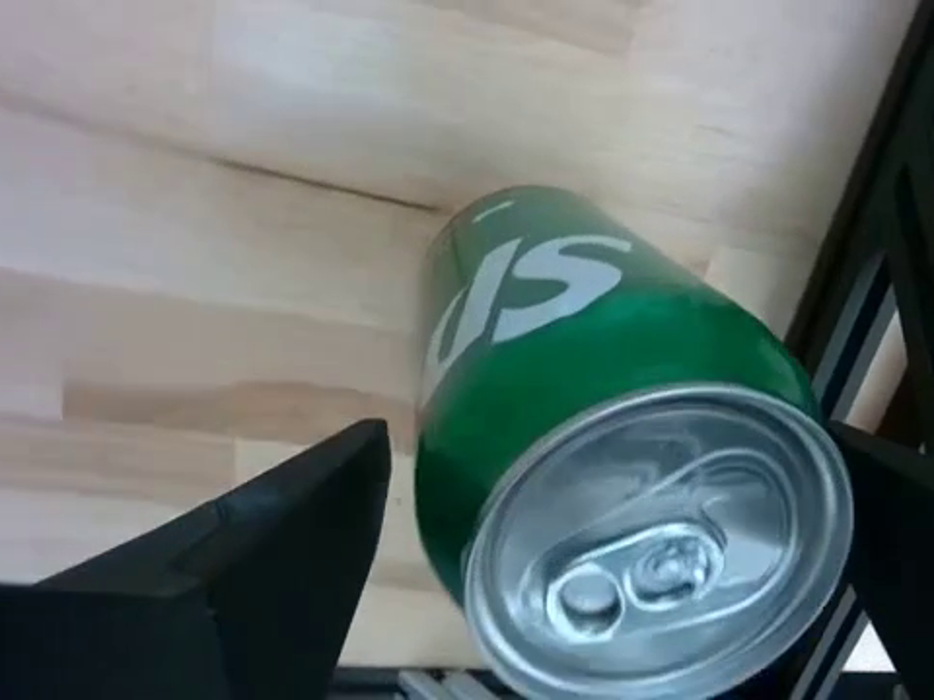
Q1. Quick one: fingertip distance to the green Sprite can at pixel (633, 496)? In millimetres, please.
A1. 32

